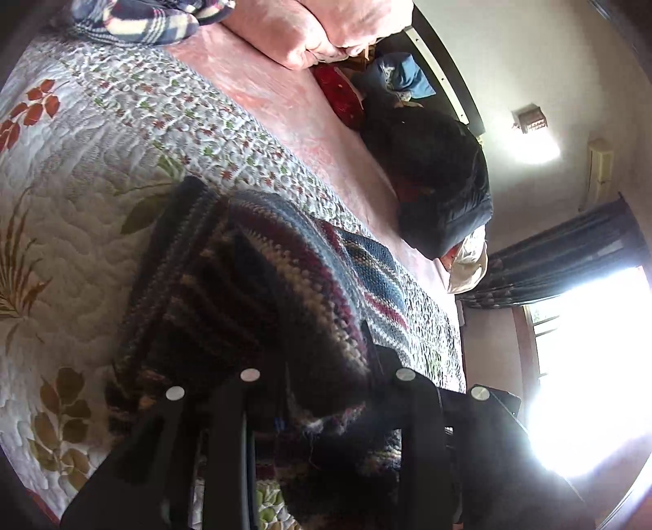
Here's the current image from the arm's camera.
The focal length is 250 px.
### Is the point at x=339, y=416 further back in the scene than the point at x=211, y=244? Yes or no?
no

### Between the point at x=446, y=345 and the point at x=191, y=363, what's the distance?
0.715 m

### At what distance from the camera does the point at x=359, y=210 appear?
0.496 m

